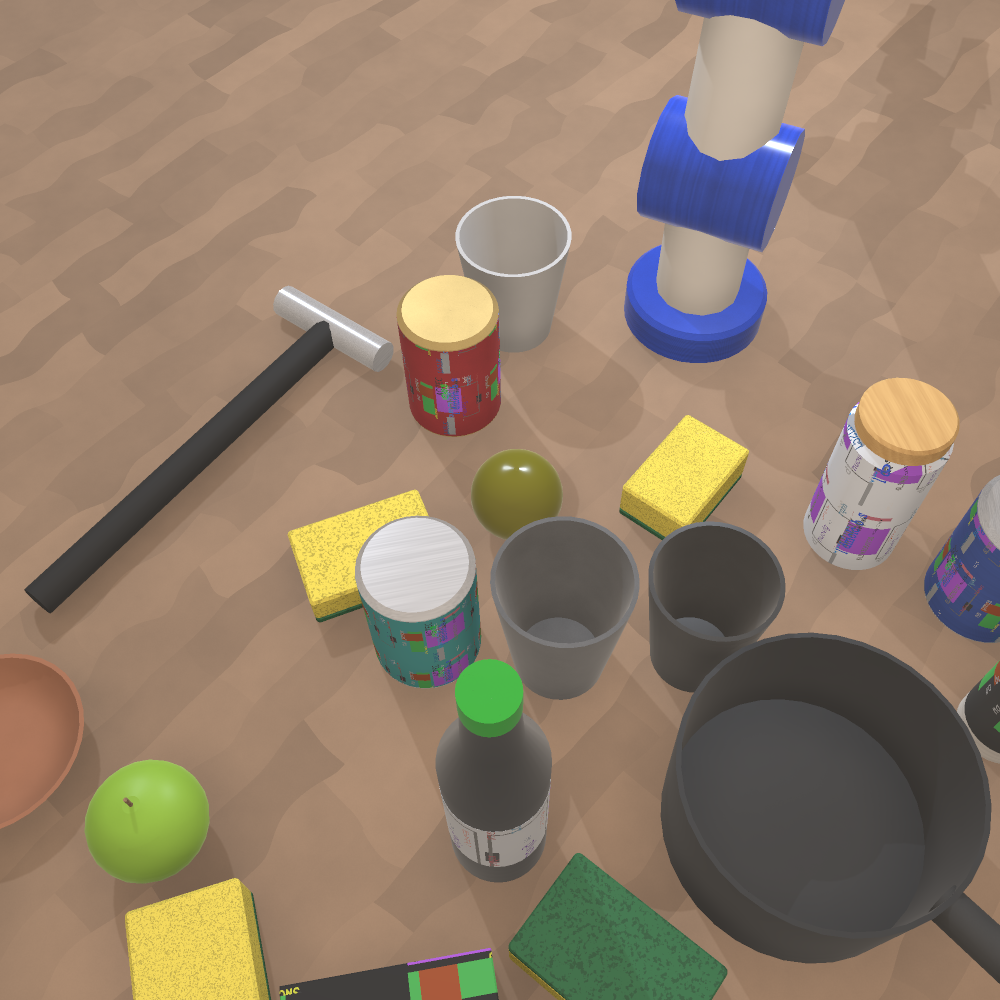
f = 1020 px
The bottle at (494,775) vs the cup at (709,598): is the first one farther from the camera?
No.
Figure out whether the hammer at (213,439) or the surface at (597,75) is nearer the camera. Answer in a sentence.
The hammer at (213,439) is in front.
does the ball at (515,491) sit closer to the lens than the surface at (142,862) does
No.
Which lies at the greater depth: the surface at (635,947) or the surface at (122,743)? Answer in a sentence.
I think the surface at (122,743).
